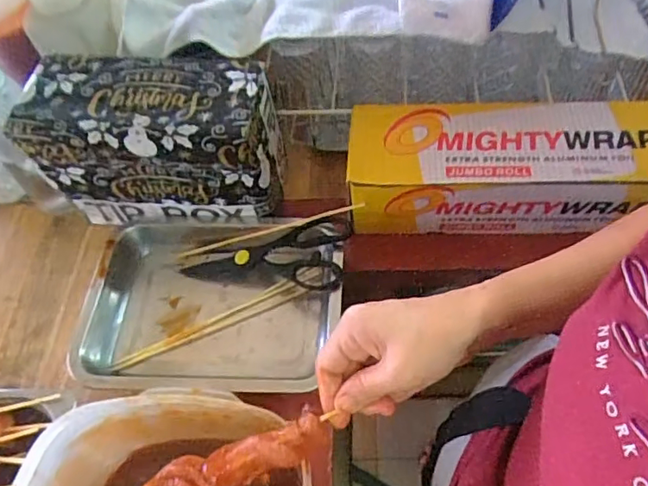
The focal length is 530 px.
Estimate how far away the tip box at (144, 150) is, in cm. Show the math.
Edge pixels: (3, 131), (279, 131)
Real size ≈ 30.1 cm
Size in the image = 279 - 3 = 276 px
Distance from the camera = focal length · real size / size in the image = 530 · 30.1 / 276 = 57.8 cm
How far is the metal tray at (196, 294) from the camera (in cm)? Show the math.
Edge pixels: (86, 299), (341, 306)
Real size ≈ 26.9 cm
Size in the image = √((341 - 86)² + (306 - 299)²) = 255 px
Distance from the camera = focal length · real size / size in the image = 530 · 26.9 / 255 = 55.9 cm
